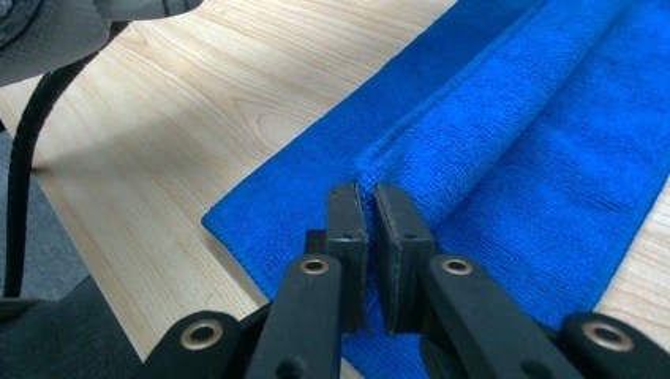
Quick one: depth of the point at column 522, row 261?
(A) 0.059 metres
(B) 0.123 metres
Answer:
(B) 0.123 metres
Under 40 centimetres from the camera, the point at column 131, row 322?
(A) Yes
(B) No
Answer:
(A) Yes
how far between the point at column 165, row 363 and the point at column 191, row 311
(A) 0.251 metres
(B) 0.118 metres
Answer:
(B) 0.118 metres
